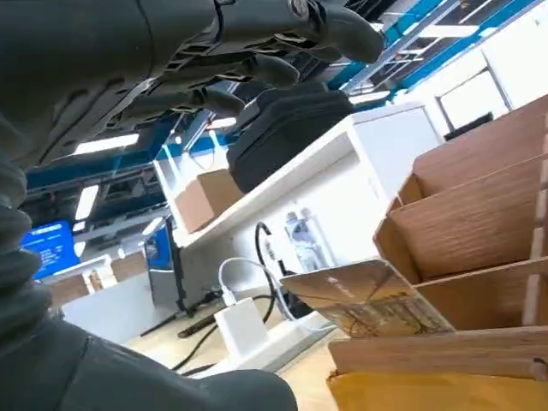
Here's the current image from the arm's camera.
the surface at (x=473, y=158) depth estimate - 25.1 cm
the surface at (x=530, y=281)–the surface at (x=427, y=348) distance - 4.6 cm
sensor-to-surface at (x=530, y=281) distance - 13.3 cm
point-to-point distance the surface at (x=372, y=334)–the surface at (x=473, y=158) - 15.8 cm
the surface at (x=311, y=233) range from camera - 89.0 cm
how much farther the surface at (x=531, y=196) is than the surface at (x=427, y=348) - 4.8 cm
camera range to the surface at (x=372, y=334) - 16.5 cm
